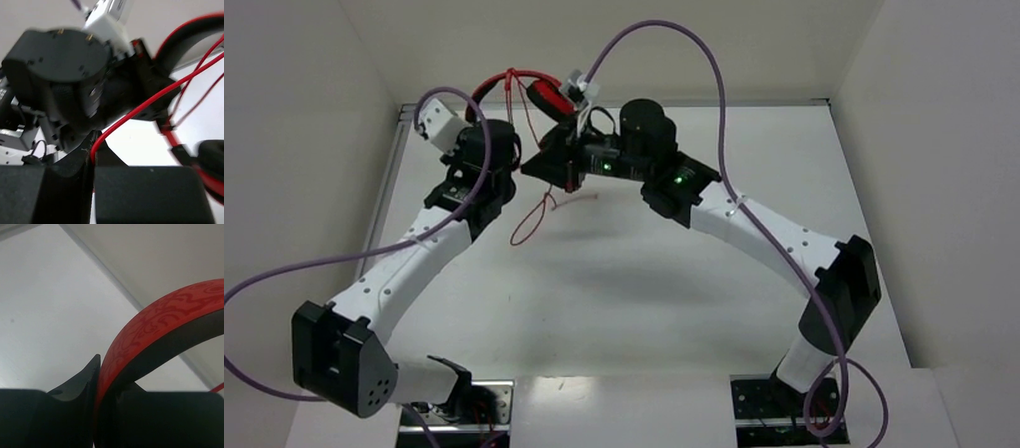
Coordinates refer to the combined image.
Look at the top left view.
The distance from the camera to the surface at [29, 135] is 17.7 centimetres.
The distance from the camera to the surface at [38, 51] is 13.5 centimetres.
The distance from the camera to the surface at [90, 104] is 16.0 centimetres.
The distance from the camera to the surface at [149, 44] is 61.3 centimetres.
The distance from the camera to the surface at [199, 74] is 61.4 centimetres.
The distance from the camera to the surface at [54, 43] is 14.2 centimetres.
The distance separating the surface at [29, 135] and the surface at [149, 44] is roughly 54.1 centimetres.
